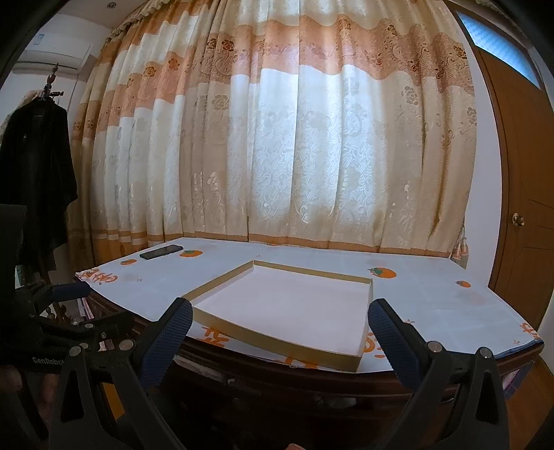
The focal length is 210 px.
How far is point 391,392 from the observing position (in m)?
0.189

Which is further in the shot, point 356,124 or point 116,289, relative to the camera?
point 356,124

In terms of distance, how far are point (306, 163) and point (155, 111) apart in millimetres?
767

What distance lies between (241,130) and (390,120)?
0.555 metres

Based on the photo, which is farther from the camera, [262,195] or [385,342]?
[262,195]

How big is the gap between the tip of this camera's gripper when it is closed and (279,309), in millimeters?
254

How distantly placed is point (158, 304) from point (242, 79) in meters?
0.835

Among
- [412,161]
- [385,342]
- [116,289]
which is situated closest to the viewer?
[385,342]

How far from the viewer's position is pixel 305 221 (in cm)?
76.2

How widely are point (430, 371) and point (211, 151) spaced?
884 millimetres

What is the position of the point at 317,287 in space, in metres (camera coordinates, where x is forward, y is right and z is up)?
(0.447, 0.083, -0.107)

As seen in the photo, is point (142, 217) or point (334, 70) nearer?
point (334, 70)

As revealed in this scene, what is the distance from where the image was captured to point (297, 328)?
31.1 cm

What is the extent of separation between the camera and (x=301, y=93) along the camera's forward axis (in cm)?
62.7

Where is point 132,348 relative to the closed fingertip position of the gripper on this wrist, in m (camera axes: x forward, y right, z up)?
(-0.071, -0.057, -0.006)

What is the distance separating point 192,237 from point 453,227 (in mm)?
1100

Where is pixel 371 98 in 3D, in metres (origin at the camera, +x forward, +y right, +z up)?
(0.587, 0.331, 0.508)

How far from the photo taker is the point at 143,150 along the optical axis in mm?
820

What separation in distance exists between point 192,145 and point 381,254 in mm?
850

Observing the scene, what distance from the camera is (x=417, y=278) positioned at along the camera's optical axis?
1.554ft

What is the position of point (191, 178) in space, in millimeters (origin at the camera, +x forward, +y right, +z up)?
(808, -367, 255)

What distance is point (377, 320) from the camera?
0.094 meters

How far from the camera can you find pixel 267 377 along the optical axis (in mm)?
236

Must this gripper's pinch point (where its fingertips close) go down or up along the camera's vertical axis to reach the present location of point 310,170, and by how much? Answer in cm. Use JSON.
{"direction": "up", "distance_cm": 27.2}

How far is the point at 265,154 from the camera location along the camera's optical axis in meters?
0.719

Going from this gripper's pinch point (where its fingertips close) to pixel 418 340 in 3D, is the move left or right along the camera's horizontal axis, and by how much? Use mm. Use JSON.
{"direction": "right", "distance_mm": 55}

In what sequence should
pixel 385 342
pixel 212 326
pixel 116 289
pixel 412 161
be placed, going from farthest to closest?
pixel 412 161 > pixel 116 289 > pixel 212 326 > pixel 385 342
